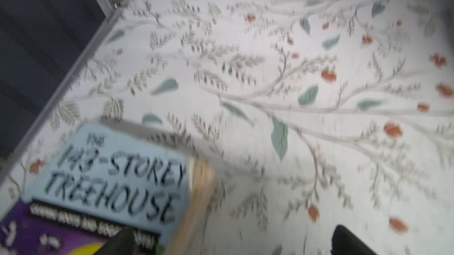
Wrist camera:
Operator: Fingertips to the book located at (114, 182), what's the distance, in millimetres? Tell me briefly.
Robot: It's 95 millimetres.
